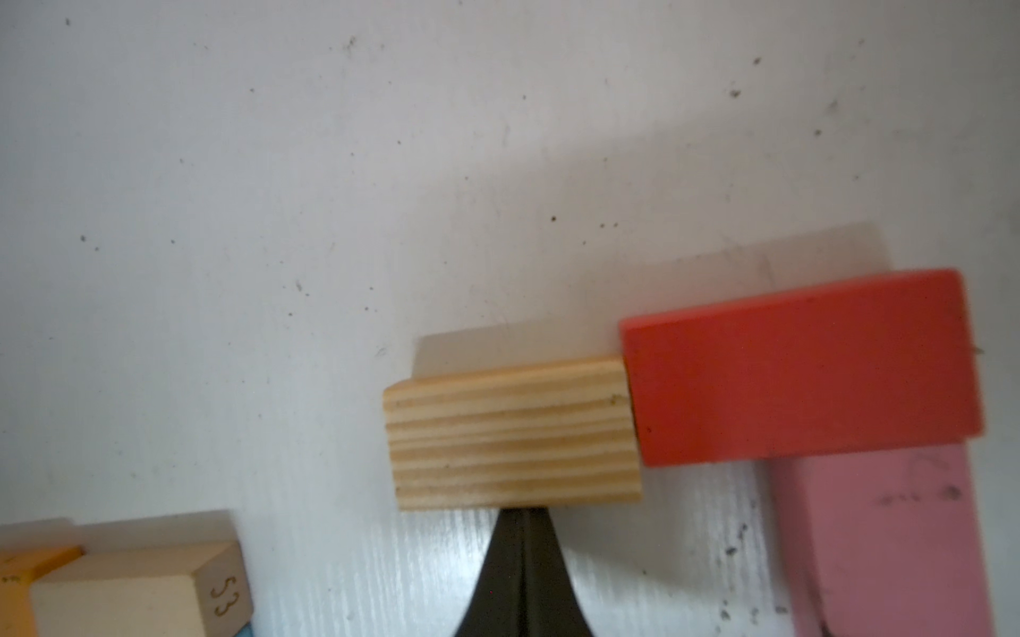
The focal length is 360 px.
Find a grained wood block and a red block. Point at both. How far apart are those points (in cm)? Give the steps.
Grained wood block: at (513, 435), depth: about 8.8 cm
Red block: at (800, 369), depth: about 7.8 cm
Gap across the image: about 6.5 cm
Depth gap = 8.8 - 7.8 = 1.0 cm
Straight-line distance = sqrt(gap across the image^2 + depth gap^2) = sqrt(6.5^2 + 1.0^2) = 6.6 cm
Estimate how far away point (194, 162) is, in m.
0.119
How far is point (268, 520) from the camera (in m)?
0.119
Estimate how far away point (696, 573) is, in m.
0.099
